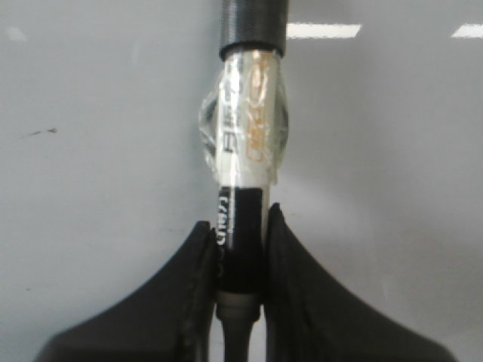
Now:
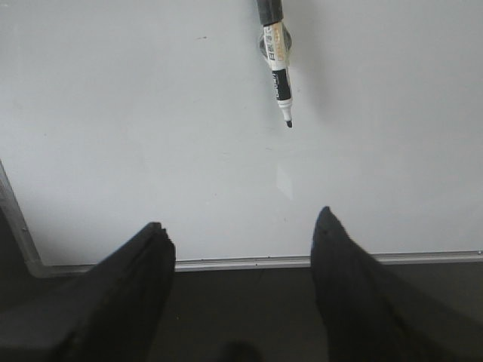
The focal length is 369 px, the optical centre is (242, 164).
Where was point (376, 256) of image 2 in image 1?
out of view
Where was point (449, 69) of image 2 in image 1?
out of view
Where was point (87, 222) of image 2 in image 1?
out of view
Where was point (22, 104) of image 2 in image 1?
out of view
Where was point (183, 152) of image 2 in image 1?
out of view
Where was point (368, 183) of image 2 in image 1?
out of view
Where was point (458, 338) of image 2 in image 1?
on the gripper
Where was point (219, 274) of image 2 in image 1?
out of view
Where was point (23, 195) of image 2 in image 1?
out of view
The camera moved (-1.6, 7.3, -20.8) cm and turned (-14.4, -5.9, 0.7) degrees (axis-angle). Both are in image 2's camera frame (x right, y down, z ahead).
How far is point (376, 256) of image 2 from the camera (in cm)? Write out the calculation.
In image 1: out of view, so can't triangulate
Depth ≈ 47.6 cm
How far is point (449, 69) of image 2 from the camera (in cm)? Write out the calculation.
In image 1: out of view, so can't triangulate
Depth ≈ 35.8 cm
